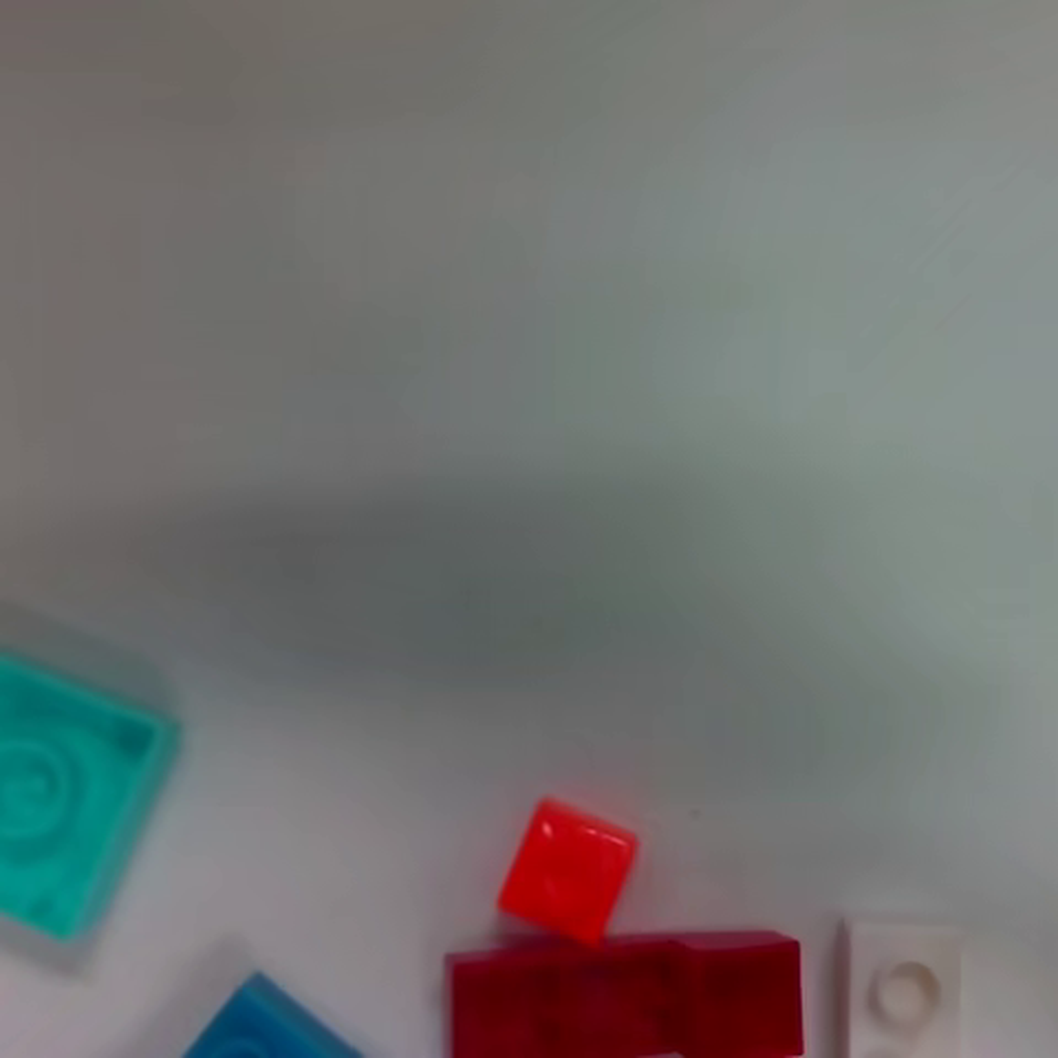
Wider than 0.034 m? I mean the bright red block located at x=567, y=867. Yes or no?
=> No.
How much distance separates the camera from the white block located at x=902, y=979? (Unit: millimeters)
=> 198 mm.
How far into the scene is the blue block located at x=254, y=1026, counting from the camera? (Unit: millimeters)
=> 187 mm.
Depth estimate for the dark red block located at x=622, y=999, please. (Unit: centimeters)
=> 19 cm.
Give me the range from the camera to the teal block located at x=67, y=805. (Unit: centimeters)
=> 19 cm.
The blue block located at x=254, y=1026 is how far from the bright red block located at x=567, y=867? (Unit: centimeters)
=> 5 cm.
